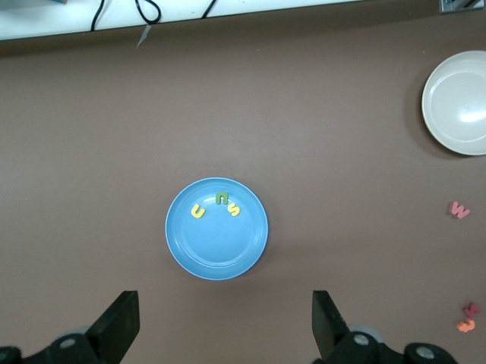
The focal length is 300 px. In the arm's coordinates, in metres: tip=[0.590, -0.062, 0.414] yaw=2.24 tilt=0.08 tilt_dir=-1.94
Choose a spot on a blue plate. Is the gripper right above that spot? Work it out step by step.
Blue plate: at (216, 223)
Going straight down, the gripper lands at: (249, 212)
Error right in the image ≈ -0.065 m
Error up in the image ≈ -0.020 m
Image right, in the arm's axes = (cos(yaw), sin(yaw)) = (cos(2.24), sin(2.24)) = (-0.620, 0.784)
Image up, in the arm's axes = (-sin(yaw), cos(yaw)) = (-0.784, -0.620)
Move = error right * image right + error up * image up = -0.065 * (-0.620, 0.784) + (-0.020) * (-0.784, -0.620) = (0.056, -0.039) m
Target = tip + move = (0.590, -0.062) + (0.056, -0.039) = (0.646, -0.101) m
Distance to move = sqrt(0.056^2 + (-0.039)^2) = 0.068 m
Lined up (within 0.02 m)? 0.068 >= 0.02, so no
